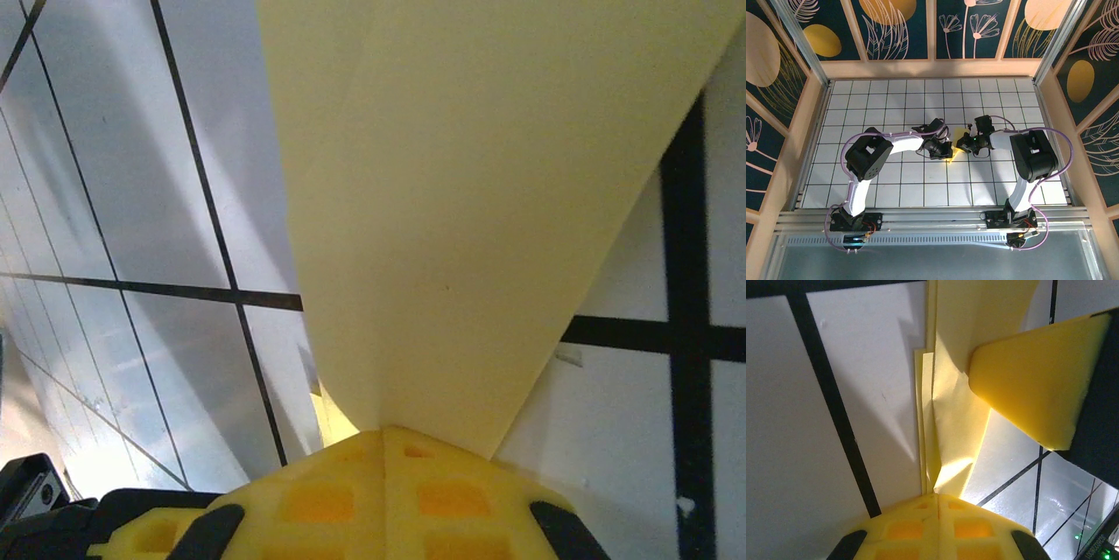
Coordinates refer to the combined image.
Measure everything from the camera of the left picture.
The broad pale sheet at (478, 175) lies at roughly 6.0 cm from the camera.
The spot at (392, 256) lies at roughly 7.6 cm from the camera.
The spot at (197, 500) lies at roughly 13.1 cm from the camera.
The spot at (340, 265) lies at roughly 8.6 cm from the camera.
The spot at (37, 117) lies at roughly 19.7 cm from the camera.
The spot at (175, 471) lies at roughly 22.2 cm from the camera.
